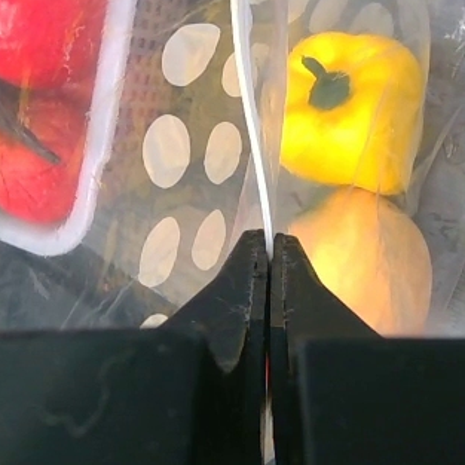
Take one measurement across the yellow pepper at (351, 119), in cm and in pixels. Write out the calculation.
True size ≈ 6.9 cm
Opposite edges: (345, 185), (360, 34)
Apparent size = √((360 - 345)² + (185 - 34)²) = 152 px
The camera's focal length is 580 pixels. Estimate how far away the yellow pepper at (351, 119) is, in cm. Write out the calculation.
Distance from the camera = focal length · true size / apparent size = 580 · 6.9 / 152 = 26.3 cm
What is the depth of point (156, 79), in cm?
28.9
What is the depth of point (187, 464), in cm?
3.7
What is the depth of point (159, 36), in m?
0.29
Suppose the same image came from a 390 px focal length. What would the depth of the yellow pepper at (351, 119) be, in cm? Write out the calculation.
Distance from the camera = focal length · true size / apparent size = 390 · 6.9 / 152 = 17.7 cm
